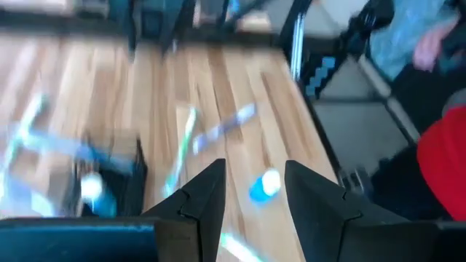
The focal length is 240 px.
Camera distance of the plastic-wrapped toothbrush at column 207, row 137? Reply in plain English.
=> Around 472 mm.
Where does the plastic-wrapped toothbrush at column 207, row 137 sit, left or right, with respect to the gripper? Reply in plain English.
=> Left, no doubt.
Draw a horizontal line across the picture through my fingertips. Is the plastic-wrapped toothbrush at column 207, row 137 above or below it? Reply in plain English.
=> In the picture, the plastic-wrapped toothbrush at column 207, row 137 is above the fingertips.
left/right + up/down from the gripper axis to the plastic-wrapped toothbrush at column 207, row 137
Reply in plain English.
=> Shift 65 mm to the left and 115 mm down.
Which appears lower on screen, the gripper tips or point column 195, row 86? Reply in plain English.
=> The gripper tips are lower in the picture.
